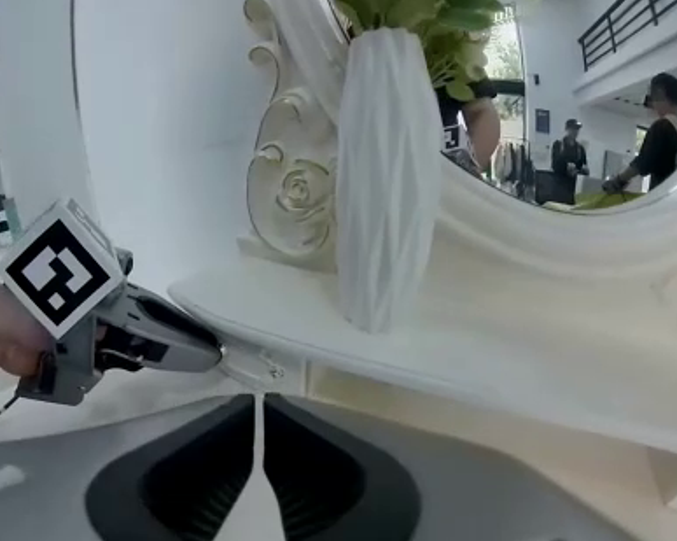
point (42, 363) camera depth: 11 centimeters.
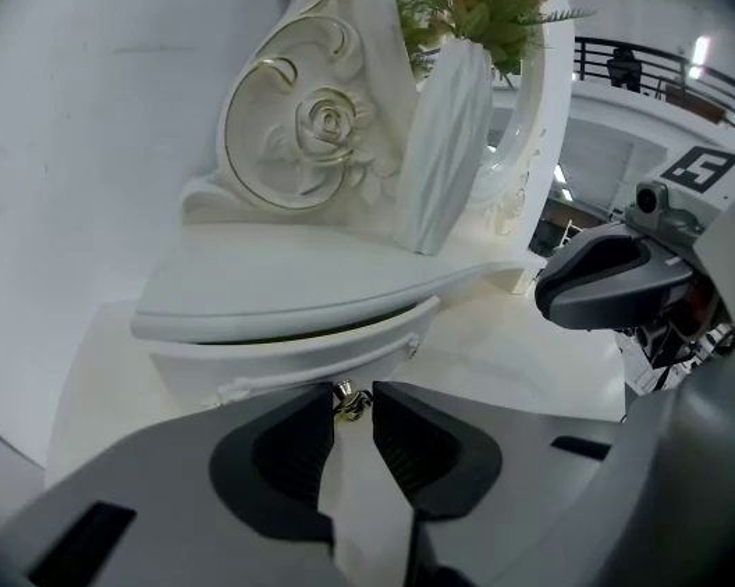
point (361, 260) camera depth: 15 centimeters.
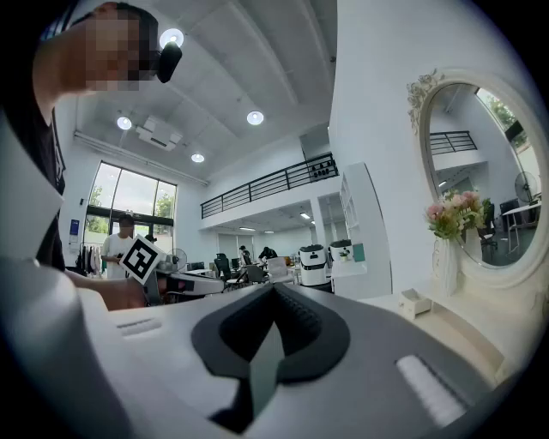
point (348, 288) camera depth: 113 centimeters.
